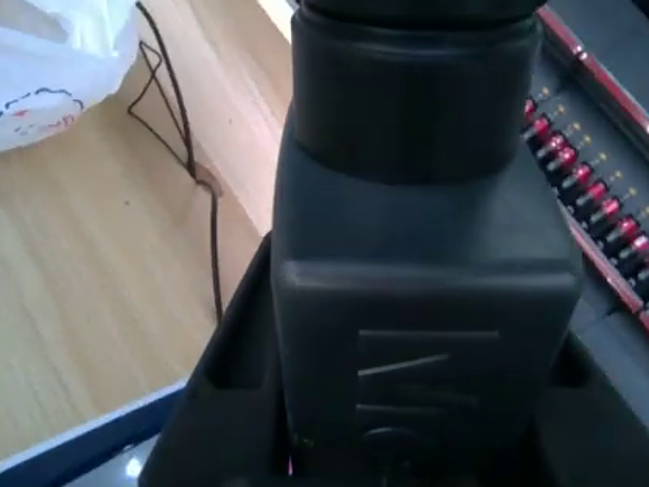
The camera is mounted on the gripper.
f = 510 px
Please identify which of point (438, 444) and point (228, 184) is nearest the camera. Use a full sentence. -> Comparing point (438, 444) and point (228, 184), the smaller distance from the camera belongs to point (438, 444).
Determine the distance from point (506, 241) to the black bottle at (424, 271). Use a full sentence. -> The distance of point (506, 241) from the black bottle at (424, 271) is about 1.1 cm.
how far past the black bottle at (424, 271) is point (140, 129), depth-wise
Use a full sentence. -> The range offset of point (140, 129) beyond the black bottle at (424, 271) is 37.7 cm.
